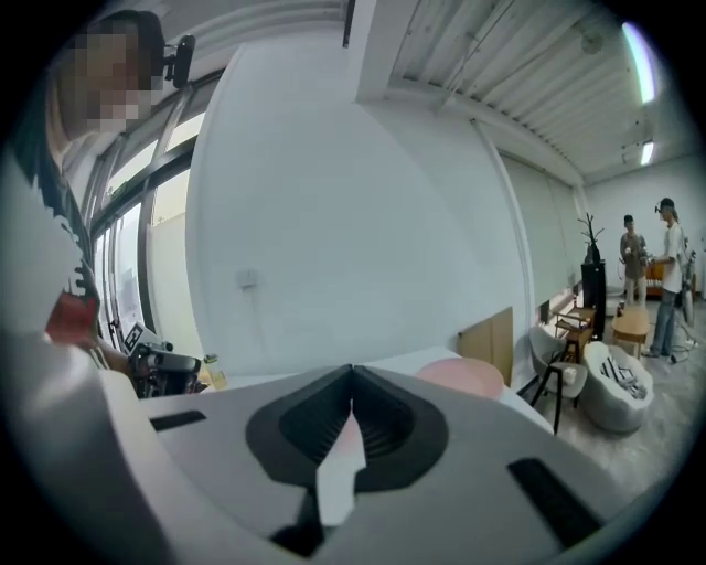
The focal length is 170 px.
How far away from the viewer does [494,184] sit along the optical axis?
998 mm

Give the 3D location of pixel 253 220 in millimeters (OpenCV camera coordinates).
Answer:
(-540, -332, 759)

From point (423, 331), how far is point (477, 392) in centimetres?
54.1

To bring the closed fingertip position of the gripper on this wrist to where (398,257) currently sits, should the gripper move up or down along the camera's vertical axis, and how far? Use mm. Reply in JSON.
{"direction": "up", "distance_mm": 191}

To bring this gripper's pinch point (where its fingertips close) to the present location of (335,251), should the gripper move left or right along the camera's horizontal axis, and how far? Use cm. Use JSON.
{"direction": "left", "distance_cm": 9.5}

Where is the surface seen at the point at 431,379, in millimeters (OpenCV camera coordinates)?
(235, 297, 450)

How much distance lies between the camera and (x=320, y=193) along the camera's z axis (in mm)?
807

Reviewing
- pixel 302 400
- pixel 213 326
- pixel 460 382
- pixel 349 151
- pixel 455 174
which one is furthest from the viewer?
pixel 455 174

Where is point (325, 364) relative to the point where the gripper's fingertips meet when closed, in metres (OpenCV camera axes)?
(-0.150, 0.367, 0.697)

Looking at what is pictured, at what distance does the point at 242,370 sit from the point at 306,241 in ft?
2.567

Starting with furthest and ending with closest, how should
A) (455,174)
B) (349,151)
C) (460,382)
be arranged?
(455,174) > (349,151) > (460,382)

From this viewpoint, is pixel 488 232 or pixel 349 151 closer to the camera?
pixel 349 151

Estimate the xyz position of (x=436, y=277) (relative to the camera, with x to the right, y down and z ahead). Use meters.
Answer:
(0.456, -0.034, 0.894)

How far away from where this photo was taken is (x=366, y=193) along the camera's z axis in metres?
0.842

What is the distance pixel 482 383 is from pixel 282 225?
40.06 inches

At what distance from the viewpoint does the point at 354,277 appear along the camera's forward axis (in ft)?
2.727

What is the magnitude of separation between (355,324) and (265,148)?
115.5 centimetres

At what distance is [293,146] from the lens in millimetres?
782

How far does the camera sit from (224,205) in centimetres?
73.1

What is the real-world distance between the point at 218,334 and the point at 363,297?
812 mm

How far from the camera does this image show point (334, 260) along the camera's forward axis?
32.23 inches

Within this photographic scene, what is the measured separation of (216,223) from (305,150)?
647 millimetres

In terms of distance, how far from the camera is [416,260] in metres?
0.878

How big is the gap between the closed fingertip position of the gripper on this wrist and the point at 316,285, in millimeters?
727

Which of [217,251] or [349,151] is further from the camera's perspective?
[349,151]

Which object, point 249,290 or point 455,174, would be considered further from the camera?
point 455,174

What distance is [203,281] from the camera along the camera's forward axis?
0.714 meters
